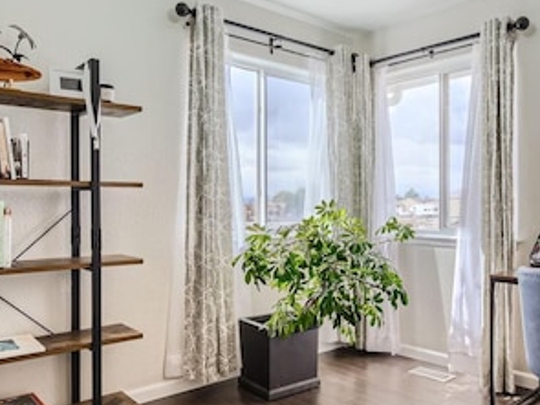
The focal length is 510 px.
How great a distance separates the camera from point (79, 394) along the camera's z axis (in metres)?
2.85

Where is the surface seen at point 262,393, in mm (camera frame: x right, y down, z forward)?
(-23, 1107, 3032)

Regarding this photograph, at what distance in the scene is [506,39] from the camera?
2.92 meters

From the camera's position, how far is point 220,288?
3.18 m

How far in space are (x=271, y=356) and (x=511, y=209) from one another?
1.65m

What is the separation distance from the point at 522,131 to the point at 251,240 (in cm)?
176

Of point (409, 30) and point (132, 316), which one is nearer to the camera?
point (132, 316)

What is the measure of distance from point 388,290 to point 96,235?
1601 millimetres

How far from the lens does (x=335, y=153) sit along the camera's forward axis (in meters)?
3.78

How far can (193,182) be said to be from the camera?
315 centimetres

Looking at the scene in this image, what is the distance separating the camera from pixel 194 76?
3.15 meters

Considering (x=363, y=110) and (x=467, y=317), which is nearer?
(x=467, y=317)

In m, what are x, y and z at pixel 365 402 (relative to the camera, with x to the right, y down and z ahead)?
(0.55, 1.14, 2.88)

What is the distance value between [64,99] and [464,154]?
2350mm

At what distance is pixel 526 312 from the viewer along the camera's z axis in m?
2.07

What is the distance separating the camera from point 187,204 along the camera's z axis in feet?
10.4

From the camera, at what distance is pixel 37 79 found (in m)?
2.58

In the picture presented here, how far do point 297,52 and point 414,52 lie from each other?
839mm

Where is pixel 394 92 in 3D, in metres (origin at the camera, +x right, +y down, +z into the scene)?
(0.97, -0.84, 3.85)

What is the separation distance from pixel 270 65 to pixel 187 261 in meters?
1.47

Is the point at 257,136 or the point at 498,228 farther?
the point at 257,136
